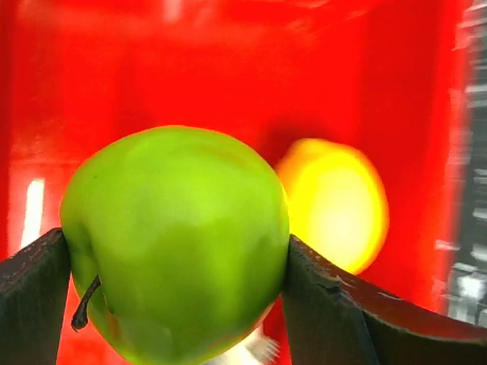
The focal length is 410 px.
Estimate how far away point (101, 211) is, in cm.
11.6
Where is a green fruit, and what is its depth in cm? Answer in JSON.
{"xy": [174, 216], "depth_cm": 10.8}
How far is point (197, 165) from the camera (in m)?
0.116
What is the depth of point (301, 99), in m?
0.301
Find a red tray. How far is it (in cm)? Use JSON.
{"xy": [58, 41], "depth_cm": 26.7}
